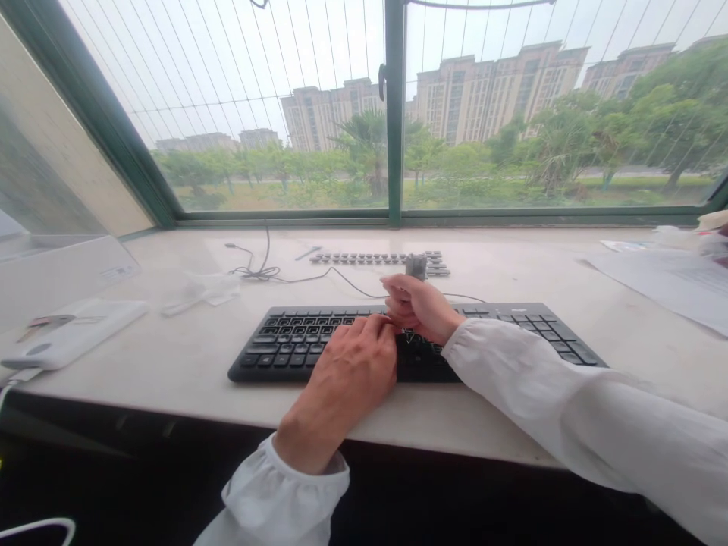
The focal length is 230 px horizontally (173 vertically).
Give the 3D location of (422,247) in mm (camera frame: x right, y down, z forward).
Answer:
(159, -91, 626)

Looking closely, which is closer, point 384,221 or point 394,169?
point 394,169

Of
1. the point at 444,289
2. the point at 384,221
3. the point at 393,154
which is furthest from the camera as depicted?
the point at 384,221

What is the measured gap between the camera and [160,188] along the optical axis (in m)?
0.918

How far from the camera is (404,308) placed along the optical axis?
272mm

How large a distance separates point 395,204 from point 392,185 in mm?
75

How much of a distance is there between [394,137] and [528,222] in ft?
1.807

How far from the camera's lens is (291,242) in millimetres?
763

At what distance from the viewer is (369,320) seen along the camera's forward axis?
0.899 ft

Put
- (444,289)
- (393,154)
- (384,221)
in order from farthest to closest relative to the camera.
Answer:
1. (384,221)
2. (393,154)
3. (444,289)

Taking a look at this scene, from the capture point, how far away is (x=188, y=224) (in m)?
1.023

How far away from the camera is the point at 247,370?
0.924 feet

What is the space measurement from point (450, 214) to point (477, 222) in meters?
0.101

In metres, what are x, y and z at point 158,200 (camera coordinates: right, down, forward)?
(-0.791, -0.367, 0.931)

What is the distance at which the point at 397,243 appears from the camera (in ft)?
2.207

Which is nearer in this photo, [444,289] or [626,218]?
[444,289]

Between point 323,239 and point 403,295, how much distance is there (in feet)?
1.822

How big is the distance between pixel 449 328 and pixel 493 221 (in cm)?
72.0

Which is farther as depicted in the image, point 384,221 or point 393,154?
point 384,221

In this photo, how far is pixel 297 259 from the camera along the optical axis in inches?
24.06

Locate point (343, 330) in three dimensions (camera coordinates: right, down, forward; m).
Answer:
(-0.023, 0.088, 0.273)

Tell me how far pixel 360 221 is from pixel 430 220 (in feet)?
0.884

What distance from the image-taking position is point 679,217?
706 millimetres
